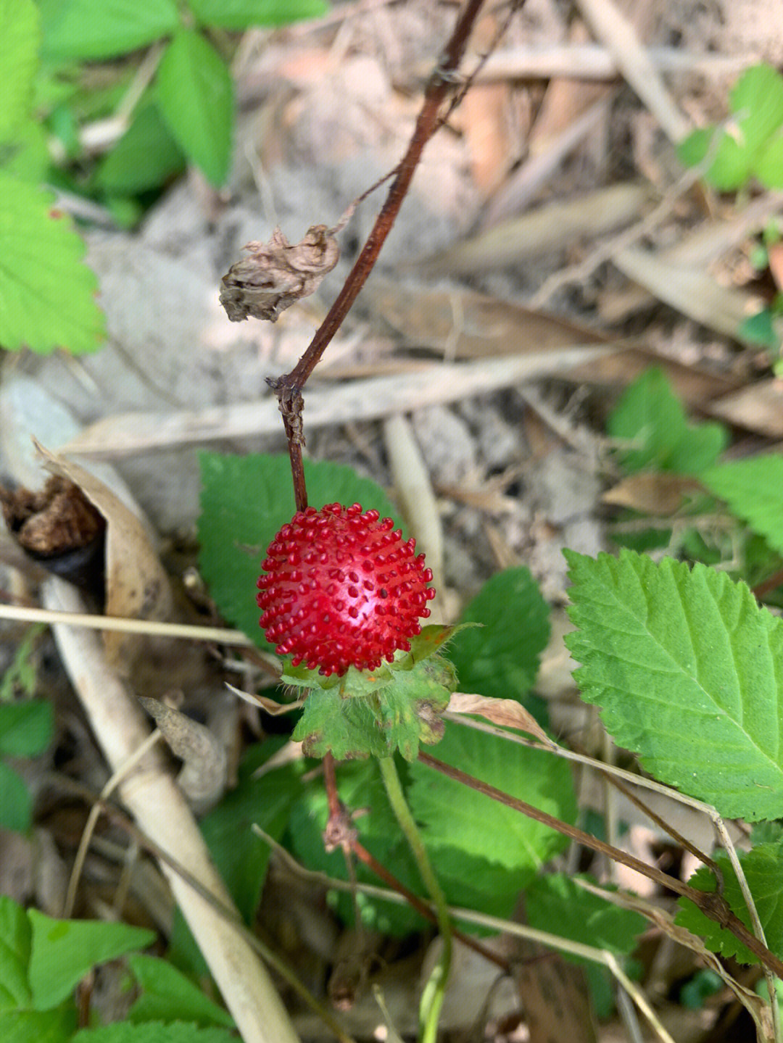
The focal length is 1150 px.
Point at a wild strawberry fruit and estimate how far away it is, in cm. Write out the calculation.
Position in the image: (342, 589)
Endpoints: (257, 598), (430, 581)
Apparent size = sqrt((430 - 257)**2 + (598 - 581)**2) = 174 px
True size ~ 1.4 cm
Depth = focal length * true size / apparent size = 1150 * 1.4 / 174 = 9.3 cm
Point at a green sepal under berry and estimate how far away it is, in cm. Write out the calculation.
Position in the image: (378, 702)
Endpoints: (294, 736), (454, 672)
Apparent size = sqrt((454 - 294)**2 + (736 - 672)**2) = 172 px
True size ~ 1.4 cm
Depth = focal length * true size / apparent size = 1150 * 1.4 / 172 = 9.4 cm
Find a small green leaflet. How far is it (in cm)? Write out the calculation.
Position in the image: (259, 520)
Endpoints: (204, 576), (330, 461)
Apparent size = sqrt((330 - 204)**2 + (576 - 461)**2) = 171 px
True size ~ 1.8 cm
Depth = focal length * true size / apparent size = 1150 * 1.8 / 171 = 12.1 cm
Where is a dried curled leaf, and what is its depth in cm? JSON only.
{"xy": [278, 275], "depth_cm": 8.6}
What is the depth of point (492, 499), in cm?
15.2
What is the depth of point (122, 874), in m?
0.139
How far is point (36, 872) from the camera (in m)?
0.137
